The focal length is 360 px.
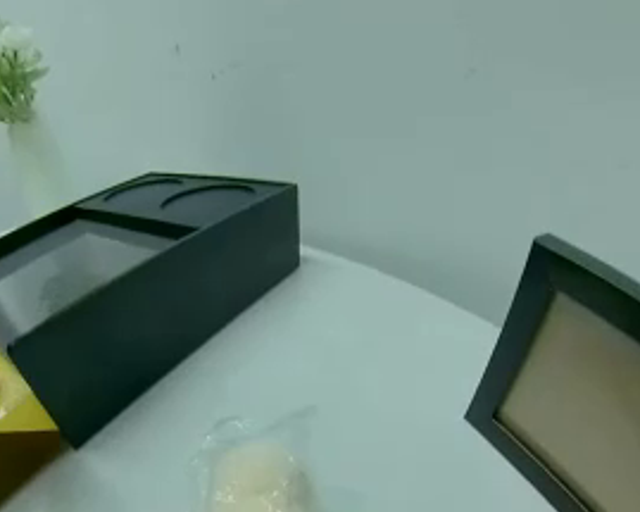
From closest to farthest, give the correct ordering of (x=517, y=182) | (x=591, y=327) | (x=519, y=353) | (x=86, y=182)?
(x=591, y=327), (x=519, y=353), (x=517, y=182), (x=86, y=182)

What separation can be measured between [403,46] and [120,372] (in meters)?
0.322

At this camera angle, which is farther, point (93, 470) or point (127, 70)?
point (127, 70)

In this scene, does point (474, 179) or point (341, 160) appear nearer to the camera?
point (474, 179)

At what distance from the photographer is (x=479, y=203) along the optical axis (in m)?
0.307

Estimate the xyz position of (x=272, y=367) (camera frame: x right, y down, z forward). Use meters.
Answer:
(-0.030, 0.072, 0.226)

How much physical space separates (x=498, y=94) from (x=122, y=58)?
1.494 feet

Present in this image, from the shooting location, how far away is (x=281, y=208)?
0.998 ft

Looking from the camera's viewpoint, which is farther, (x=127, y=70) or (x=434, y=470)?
(x=127, y=70)

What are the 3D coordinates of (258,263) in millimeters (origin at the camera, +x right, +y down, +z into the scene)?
(-49, 5, 289)

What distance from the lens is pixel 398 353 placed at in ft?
0.798

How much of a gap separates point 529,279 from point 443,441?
97mm

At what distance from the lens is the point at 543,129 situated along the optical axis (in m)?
0.263

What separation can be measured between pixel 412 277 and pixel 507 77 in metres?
0.191

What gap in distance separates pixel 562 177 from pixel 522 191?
33 millimetres

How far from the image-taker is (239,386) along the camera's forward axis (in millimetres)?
209

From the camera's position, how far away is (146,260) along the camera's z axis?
191 millimetres

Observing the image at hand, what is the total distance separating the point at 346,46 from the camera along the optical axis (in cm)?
31.7

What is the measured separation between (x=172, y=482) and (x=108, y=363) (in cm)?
7.7

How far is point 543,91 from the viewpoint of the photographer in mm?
254

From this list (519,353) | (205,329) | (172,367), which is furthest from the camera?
(205,329)

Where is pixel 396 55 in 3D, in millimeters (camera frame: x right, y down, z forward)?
(65, -167, 301)

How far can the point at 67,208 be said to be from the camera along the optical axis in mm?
313
